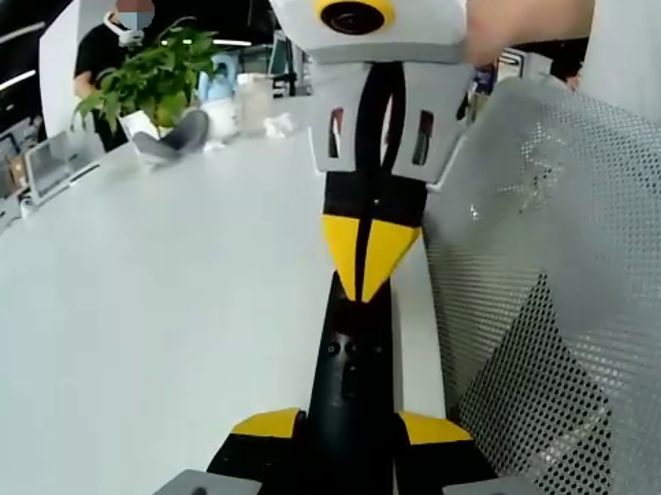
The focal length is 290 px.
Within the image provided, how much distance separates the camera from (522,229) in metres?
0.172

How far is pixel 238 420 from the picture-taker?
0.395ft

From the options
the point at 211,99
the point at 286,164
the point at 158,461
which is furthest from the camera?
the point at 211,99

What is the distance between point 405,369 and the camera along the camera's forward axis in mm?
140

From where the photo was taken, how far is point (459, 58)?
0.322 ft

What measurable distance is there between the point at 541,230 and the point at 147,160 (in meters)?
0.661

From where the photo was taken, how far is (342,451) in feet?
0.291

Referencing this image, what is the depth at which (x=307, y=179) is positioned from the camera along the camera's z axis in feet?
1.188

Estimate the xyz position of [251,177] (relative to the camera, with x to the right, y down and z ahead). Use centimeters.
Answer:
(-11.2, -9.9, 38.8)

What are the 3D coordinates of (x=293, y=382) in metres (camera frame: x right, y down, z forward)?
(-0.020, 0.070, 0.139)

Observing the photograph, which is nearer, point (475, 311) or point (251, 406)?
point (251, 406)

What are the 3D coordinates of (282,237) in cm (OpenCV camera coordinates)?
(-4.2, -0.9, 25.4)

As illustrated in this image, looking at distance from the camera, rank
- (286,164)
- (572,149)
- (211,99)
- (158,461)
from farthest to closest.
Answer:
(211,99)
(286,164)
(572,149)
(158,461)

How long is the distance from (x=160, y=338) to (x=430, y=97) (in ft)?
0.691

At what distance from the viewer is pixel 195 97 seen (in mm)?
551

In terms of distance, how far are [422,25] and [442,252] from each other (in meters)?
0.187

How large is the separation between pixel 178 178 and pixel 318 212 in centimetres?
28.7

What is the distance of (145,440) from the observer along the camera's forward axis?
0.344 feet

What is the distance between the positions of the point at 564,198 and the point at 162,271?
0.315 meters

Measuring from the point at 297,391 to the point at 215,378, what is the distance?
0.048 m

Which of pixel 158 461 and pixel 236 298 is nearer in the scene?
pixel 158 461

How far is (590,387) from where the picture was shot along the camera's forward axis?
0.091 meters

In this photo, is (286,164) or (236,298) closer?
(236,298)
